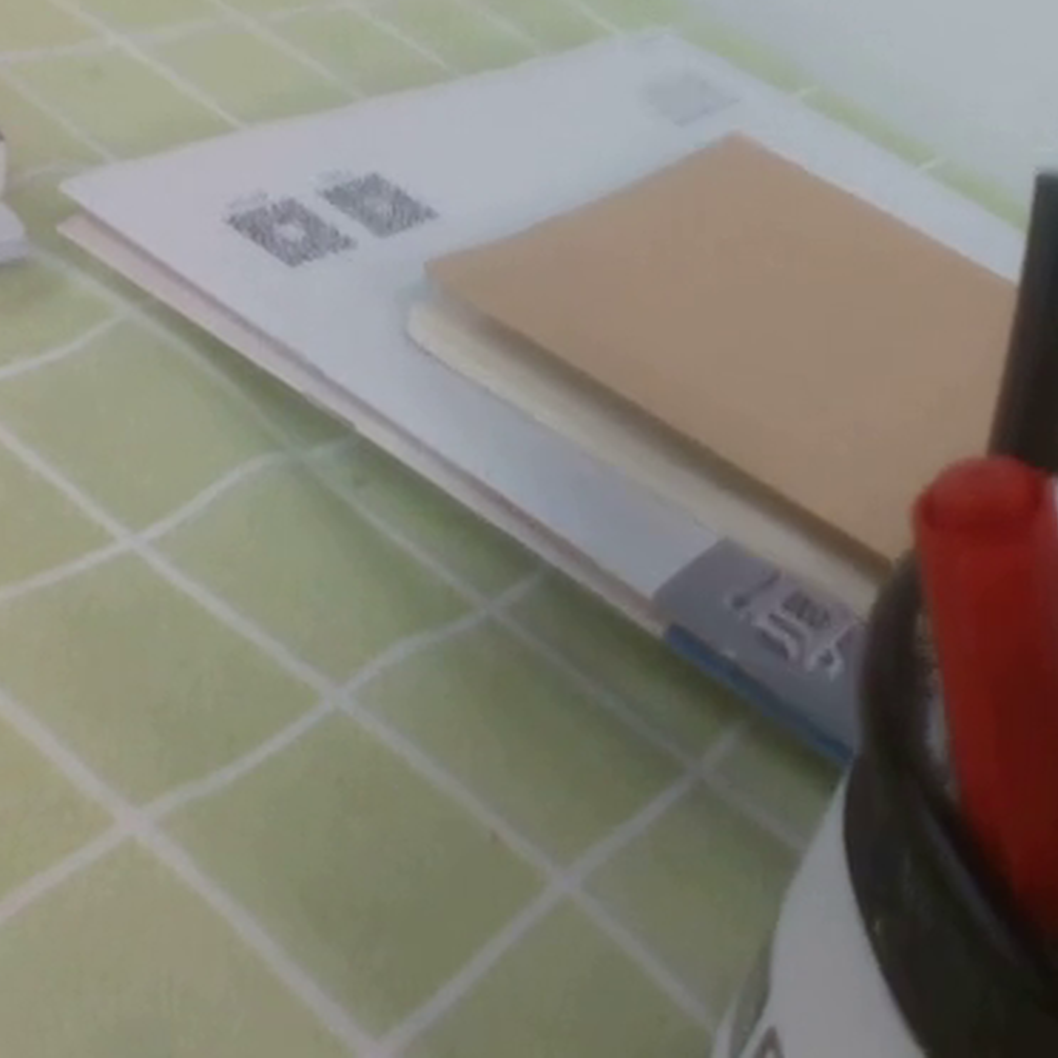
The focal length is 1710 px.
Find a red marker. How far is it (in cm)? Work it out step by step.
Position in the image: (985, 519)
Endpoints: (975, 462), (1057, 933)
Span in pixels = √((1057 − 975)² + (933 − 462)²) = 478 px
Physical span ≈ 4.0 cm
Depth = focal length × physical span / span in pixels = 1710 × 4.0 / 478 = 14.3 cm
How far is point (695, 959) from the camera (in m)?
0.257
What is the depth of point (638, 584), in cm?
29.2
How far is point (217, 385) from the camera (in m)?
0.330
